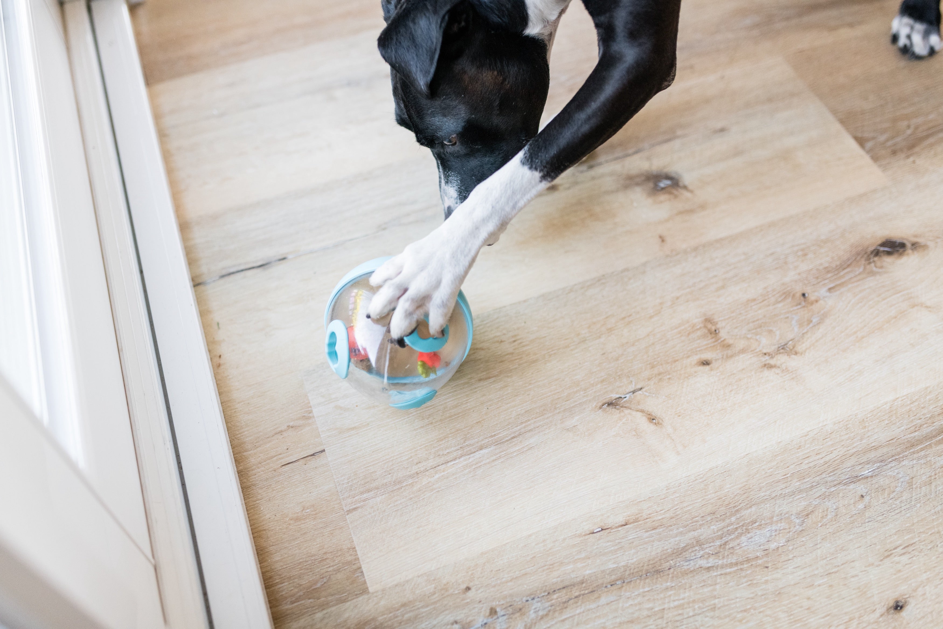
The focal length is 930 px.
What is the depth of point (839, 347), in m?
0.924
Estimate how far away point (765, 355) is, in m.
0.922
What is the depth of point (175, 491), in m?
0.843
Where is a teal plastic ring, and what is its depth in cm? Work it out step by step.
Location: (337, 348)
Edges: (335, 319), (341, 377)
Size in the image = √((341 − 335)² + (377 − 319)²) = 58 px
Real size ≈ 5.1 cm
Depth = focal length × real size ÷ size in the image = 930 × 5.1 ÷ 58 = 81.8 cm
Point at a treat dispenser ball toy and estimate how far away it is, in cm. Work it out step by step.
Location: (383, 352)
Edges: (324, 312), (453, 374)
Size in the image = √((453 − 324)² + (374 − 312)²) = 143 px
Real size ≈ 12.7 cm
Depth = focal length × real size ÷ size in the image = 930 × 12.7 ÷ 143 = 82.6 cm
